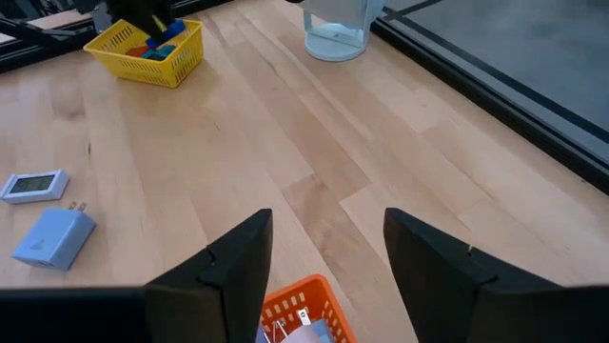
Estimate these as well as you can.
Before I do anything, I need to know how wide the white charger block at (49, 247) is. 5.3 cm.
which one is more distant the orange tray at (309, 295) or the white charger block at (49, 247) The white charger block.
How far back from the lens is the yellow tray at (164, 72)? 45.8 cm.
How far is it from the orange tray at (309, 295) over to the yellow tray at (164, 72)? 39.0 cm.
